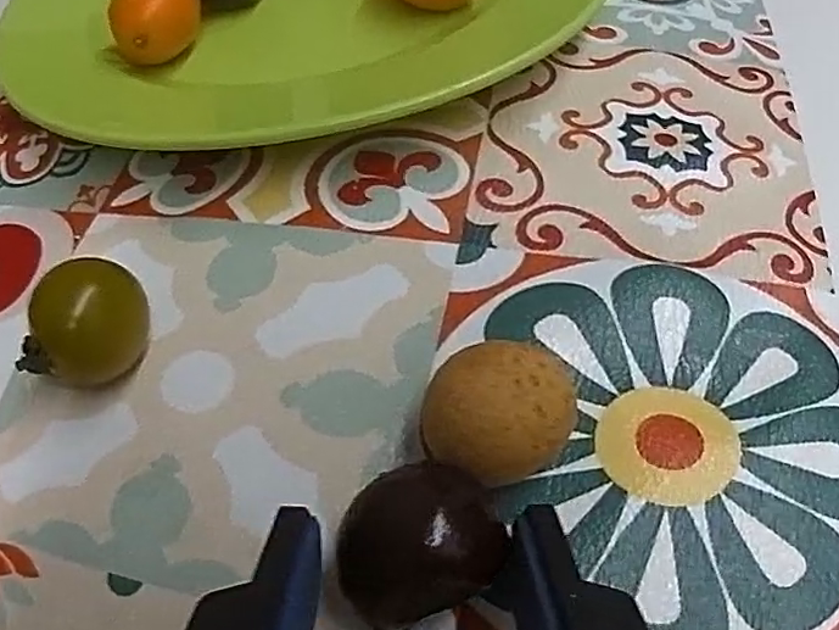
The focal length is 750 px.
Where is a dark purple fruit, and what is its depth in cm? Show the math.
Location: (420, 545)
Endpoints: (387, 472), (446, 611)
Size in the image = √((446 - 387)² + (611 - 472)²) = 151 px
True size ≈ 2.5 cm
Distance from the camera = focal length × true size / size in the image = 750 × 2.5 / 151 = 12.4 cm
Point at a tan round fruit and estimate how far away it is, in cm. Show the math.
Location: (499, 411)
Endpoints: (433, 376), (567, 440)
Size in the image = √((567 - 433)² + (440 - 376)²) = 148 px
True size ≈ 2.6 cm
Distance from the camera = focal length × true size / size in the image = 750 × 2.6 / 148 = 13.2 cm
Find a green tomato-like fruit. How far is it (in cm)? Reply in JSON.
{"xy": [89, 319], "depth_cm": 14.2}
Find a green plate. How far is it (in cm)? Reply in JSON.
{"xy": [466, 24], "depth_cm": 21.5}
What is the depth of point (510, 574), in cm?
11.8
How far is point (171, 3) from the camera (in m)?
0.203
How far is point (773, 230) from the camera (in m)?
0.172
